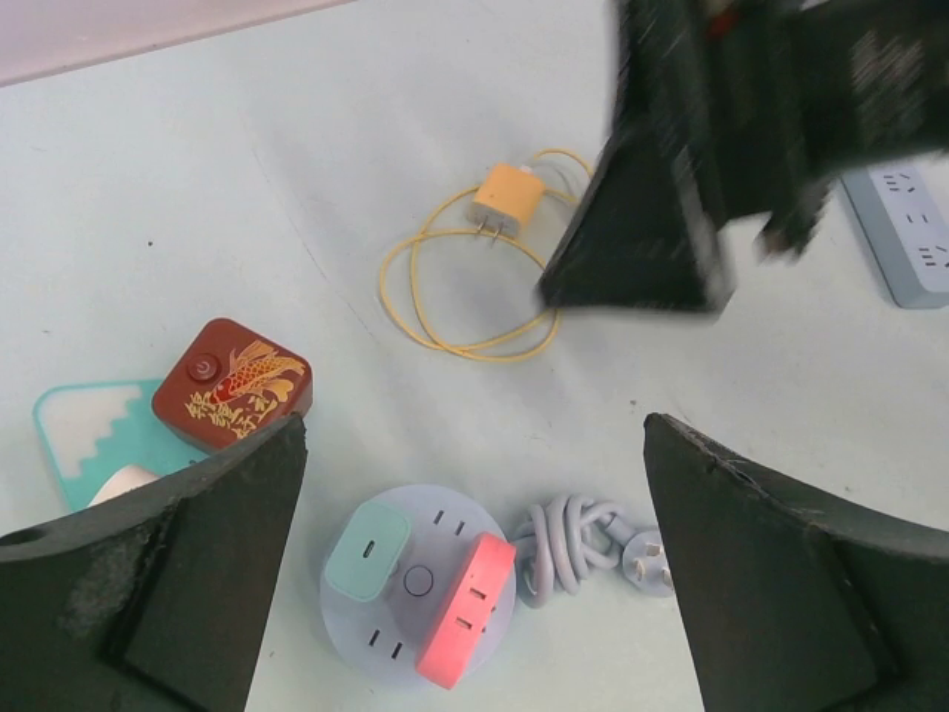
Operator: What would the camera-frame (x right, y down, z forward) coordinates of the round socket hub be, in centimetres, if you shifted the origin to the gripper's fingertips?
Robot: (-3.0, 9.6, 14.5)
